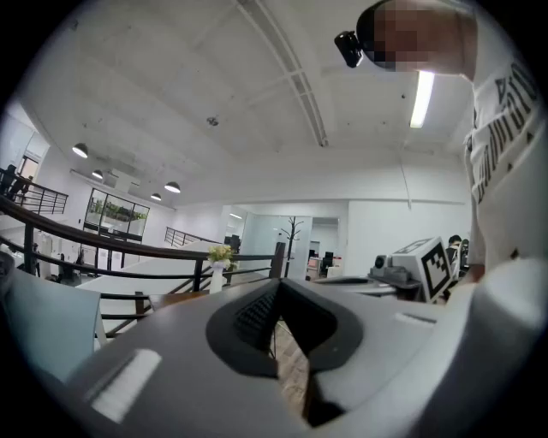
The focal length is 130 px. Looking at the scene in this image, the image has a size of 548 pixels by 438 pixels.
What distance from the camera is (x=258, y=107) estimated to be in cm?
202.4

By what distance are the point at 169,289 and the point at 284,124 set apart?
4.02m

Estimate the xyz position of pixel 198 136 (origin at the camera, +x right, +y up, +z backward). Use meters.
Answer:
(-2.101, 2.181, -2.814)

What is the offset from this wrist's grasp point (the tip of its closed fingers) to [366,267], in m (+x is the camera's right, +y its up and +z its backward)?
(1.341, -0.703, -1.526)

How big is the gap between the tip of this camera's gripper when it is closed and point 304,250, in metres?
4.18

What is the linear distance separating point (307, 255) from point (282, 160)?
2922 millimetres

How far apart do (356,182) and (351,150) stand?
0.77 m

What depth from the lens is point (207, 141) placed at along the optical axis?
119.28 inches

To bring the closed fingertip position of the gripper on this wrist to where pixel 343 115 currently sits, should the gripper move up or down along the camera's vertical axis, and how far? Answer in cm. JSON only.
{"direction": "up", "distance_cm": 184.6}

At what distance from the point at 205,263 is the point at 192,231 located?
272.1cm

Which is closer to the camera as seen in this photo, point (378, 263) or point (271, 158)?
point (378, 263)

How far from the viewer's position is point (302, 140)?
8.956ft

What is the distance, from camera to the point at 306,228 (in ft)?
13.91

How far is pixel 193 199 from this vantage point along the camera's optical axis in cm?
460.9

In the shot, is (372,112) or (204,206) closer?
(372,112)

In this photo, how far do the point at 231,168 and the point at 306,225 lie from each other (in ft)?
10.18

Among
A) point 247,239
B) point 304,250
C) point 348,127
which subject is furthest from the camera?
point 247,239

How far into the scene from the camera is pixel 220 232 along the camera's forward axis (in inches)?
155.21

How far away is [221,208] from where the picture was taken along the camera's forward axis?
13.243ft

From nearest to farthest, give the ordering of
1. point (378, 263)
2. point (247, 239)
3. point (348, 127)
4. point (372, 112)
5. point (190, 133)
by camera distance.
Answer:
point (378, 263)
point (372, 112)
point (348, 127)
point (190, 133)
point (247, 239)

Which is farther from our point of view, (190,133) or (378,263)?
(190,133)

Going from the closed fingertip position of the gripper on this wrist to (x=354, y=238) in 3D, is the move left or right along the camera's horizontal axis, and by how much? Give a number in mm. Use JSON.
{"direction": "right", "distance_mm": 1244}

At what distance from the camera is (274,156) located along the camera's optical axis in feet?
10.26

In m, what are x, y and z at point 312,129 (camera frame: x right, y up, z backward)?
(0.704, 1.692, -2.148)

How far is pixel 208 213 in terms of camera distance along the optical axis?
4333 mm

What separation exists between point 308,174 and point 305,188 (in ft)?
1.13

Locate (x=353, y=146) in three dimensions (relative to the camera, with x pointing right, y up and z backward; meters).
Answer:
(1.627, 1.499, -2.290)
